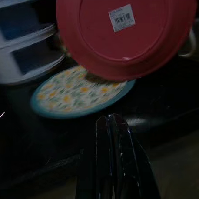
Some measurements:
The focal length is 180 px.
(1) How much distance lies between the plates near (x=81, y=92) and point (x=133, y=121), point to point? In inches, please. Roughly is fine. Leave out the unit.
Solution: 5
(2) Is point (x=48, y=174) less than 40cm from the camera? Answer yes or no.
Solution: Yes
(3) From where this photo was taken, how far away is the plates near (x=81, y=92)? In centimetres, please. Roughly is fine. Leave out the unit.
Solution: 34
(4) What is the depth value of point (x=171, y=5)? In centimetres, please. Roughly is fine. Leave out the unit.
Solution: 26
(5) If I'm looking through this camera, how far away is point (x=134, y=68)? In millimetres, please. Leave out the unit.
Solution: 313
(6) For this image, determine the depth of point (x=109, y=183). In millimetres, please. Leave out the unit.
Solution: 65
